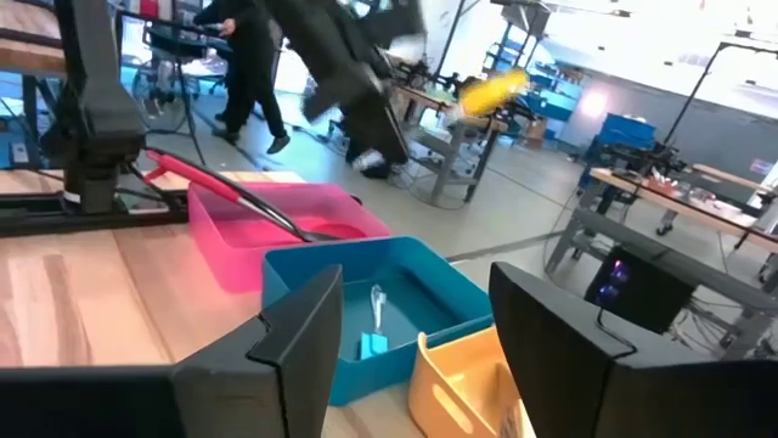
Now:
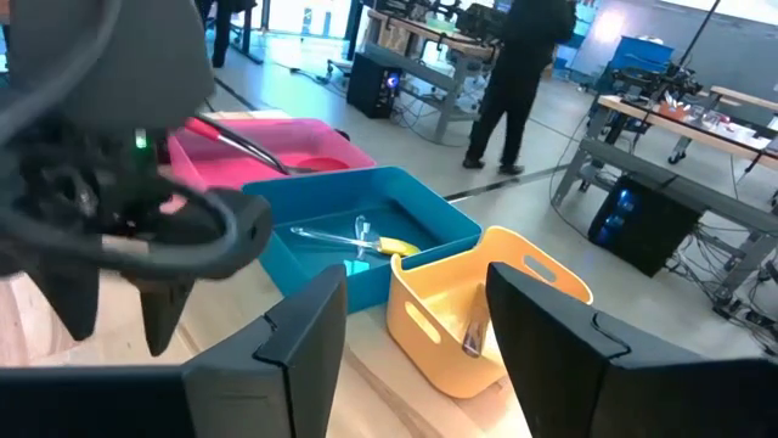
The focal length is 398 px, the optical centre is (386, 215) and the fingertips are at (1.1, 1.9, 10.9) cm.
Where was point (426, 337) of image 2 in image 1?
[455, 425]
